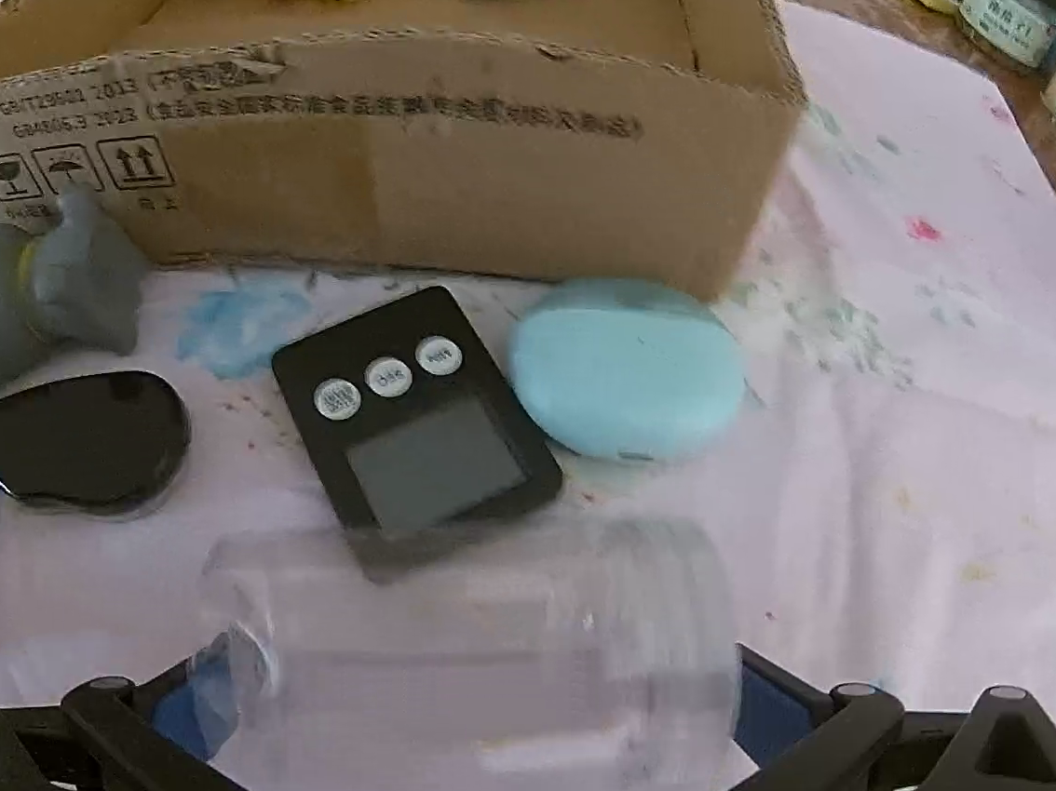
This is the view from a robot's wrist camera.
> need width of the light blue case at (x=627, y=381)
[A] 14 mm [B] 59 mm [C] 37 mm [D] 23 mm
[B]
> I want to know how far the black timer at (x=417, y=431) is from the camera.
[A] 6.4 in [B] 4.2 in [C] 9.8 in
[A]
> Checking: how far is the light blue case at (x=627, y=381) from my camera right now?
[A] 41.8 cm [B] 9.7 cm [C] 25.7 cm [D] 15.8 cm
[D]
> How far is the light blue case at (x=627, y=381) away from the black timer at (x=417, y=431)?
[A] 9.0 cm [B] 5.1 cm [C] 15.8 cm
[B]
